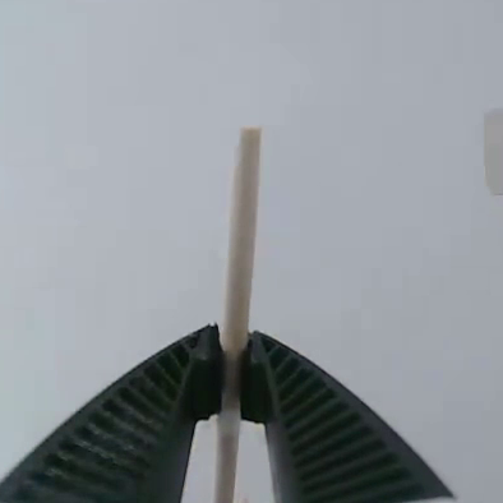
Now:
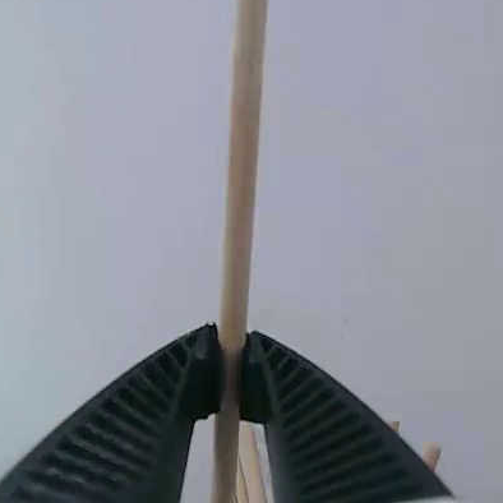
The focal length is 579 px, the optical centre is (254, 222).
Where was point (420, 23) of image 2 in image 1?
[368, 115]
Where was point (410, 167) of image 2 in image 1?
[369, 235]
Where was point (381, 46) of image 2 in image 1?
[336, 134]
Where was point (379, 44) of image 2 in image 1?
[335, 132]
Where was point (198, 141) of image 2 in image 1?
[184, 216]
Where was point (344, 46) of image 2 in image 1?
[305, 134]
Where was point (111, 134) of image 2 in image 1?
[105, 212]
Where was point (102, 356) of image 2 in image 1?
hidden
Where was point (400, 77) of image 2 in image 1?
[354, 160]
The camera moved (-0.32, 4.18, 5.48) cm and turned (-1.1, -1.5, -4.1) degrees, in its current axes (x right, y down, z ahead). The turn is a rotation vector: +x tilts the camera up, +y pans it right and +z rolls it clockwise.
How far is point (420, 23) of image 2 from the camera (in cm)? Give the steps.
Match in image 1: (368, 115)
Lens distortion: small
Without the rotation = (368, 115) rotated by (1.1, 1.5, 4.1) degrees = (392, 112)
Disparity in y = 112 − 23 = 89 px
Pixels from centre = 112 − 222 = -110 px
Depth = (focal length × move down − pixels from centre × move ahead) ÷ disparity = (579 × 4.18 − (-110) × 5.48) ÷ 89 = (2420.22 − (-602.8)) ÷ 89 = 3023.02 ÷ 89 = 34.0 cm
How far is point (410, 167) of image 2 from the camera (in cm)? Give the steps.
Match in image 1: (369, 235)
Lens distortion: small
Without the rotation = (369, 235) rotated by (1.1, 1.5, 4.1) degrees = (384, 233)
Disparity in y = 233 − 167 = 66 px
Pixels from centre = 233 − 222 = 11 px
Depth = (focal length × move down − pixels from centre × move ahead) ÷ disparity = (579 × 4.18 − 11 × 5.48) ÷ 66 = (2420.22 − 60.28) ÷ 66 = 2359.94 ÷ 66 = 35.8 cm
